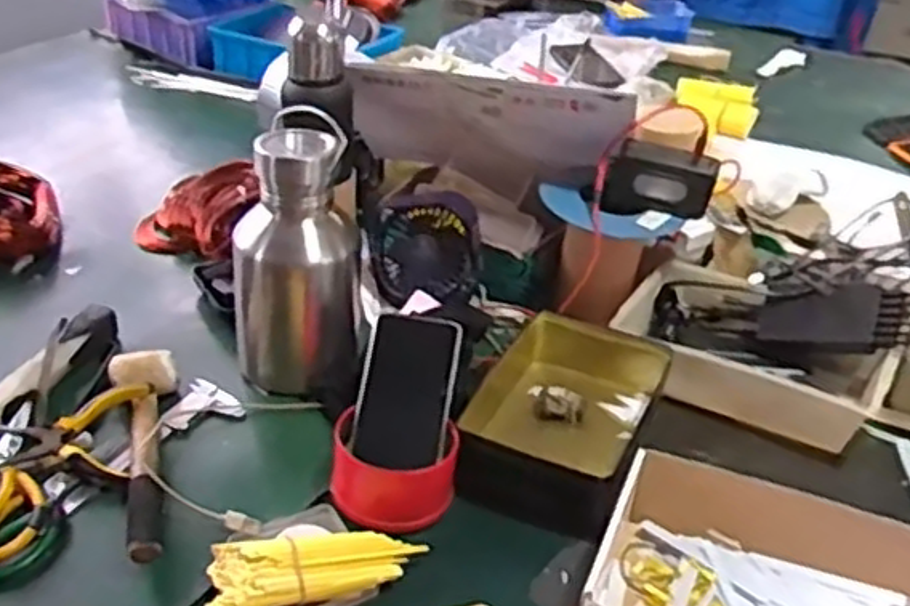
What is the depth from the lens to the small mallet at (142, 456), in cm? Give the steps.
Edge pixels: (136, 351), (157, 558)
Actual size parallel to the image plane ≈ 18.5 cm
Size in the image = √((157 - 136)² + (558 - 351)²) = 208 px
Focal length ≈ 940 px
Distance from the camera = focal length × actual size / size in the image = 940 × 18.5 / 208 = 83.6 cm
